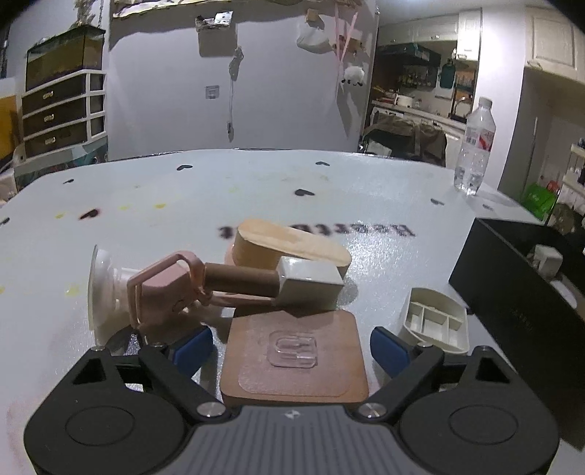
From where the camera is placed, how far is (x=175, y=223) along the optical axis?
268 mm

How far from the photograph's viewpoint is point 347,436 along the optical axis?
5.1 centimetres

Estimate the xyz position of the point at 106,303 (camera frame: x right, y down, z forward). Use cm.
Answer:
(-10.8, 2.2, 13.3)

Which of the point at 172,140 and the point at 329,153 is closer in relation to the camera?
the point at 329,153

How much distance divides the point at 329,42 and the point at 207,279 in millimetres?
1166

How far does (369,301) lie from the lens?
20.1 centimetres

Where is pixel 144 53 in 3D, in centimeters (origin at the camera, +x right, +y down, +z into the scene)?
(-58.3, -84.2, 71.0)

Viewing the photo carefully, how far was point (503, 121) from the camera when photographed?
117.2 cm

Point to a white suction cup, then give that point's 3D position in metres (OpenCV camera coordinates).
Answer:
(104, 288), at (-0.109, 0.013, 0.131)

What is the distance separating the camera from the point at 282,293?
16.1 cm

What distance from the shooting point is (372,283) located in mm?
219

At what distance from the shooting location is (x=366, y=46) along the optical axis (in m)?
0.857

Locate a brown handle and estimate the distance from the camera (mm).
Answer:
[242,279], 155 mm

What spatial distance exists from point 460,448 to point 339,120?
48.93 inches

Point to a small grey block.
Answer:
[309, 283]

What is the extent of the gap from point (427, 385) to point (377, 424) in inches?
1.27

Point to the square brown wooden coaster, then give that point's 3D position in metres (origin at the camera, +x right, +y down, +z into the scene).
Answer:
(296, 359), at (0.002, 0.048, 0.135)

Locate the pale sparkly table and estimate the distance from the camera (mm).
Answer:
(146,219), 272 mm

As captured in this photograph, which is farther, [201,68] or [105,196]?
[201,68]

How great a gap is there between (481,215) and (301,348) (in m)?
0.441

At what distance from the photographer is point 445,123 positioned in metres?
1.741
